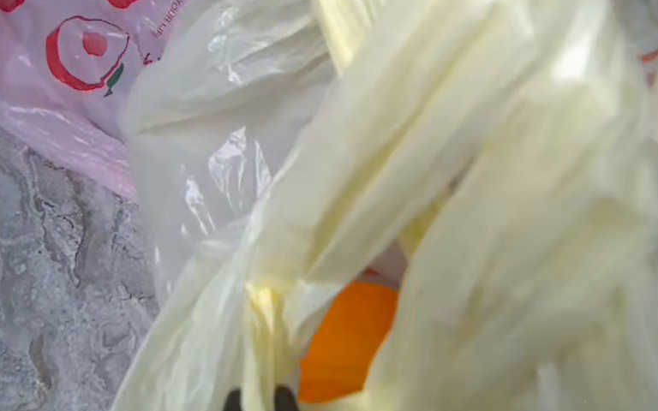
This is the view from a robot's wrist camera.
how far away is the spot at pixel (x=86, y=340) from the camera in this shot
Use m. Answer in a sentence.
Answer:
It's 0.295 meters away.
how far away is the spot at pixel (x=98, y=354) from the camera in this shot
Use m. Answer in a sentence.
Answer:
It's 0.293 meters away.
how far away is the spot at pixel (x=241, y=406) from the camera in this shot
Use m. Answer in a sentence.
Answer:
It's 0.092 meters away.
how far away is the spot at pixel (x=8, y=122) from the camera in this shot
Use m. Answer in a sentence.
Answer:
It's 0.361 meters away.
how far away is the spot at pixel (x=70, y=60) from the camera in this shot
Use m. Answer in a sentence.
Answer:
It's 0.385 meters away.
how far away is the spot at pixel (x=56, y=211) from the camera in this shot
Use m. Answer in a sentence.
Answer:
It's 0.332 meters away.
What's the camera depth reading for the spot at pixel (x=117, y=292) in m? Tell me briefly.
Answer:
Depth: 0.313 meters.
